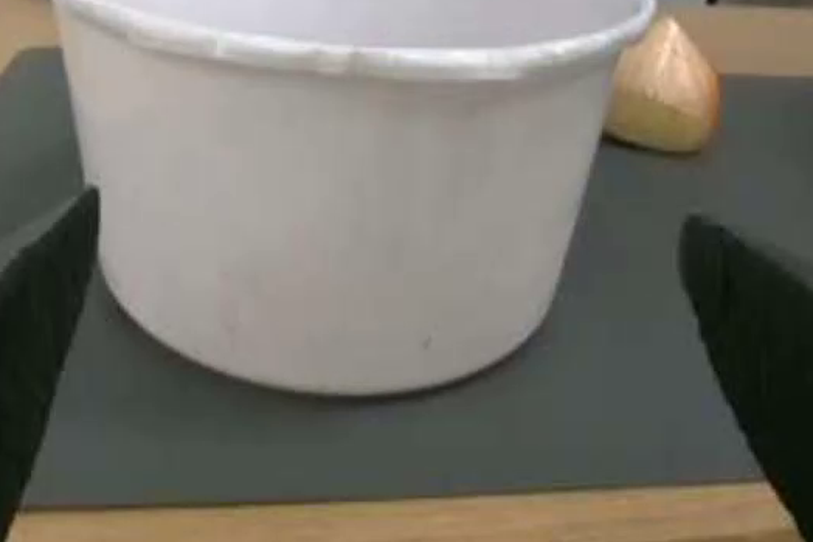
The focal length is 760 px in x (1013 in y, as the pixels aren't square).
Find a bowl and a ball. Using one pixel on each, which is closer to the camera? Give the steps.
Bowl: pixel (329, 143), depth ≈ 22.1 cm
Ball: pixel (663, 101), depth ≈ 44.7 cm
Depths: 22.1 < 44.7
Answer: bowl
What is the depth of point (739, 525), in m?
0.225
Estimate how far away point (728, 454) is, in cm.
25.1
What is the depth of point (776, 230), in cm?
39.2
